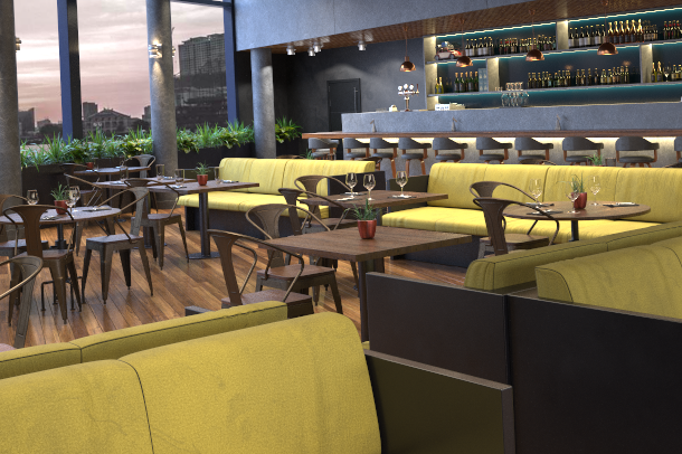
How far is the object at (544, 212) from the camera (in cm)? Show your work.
Opposite edges: (525, 212), (563, 214)
True size ≈ 25.5 cm
Size in the image = √((563 − 525)² + (214 − 212)²) = 38 px
Focal length ≈ 990 px
Depth = focal length × true size / size in the image = 990 × 25.5 / 38 = 664.3 cm
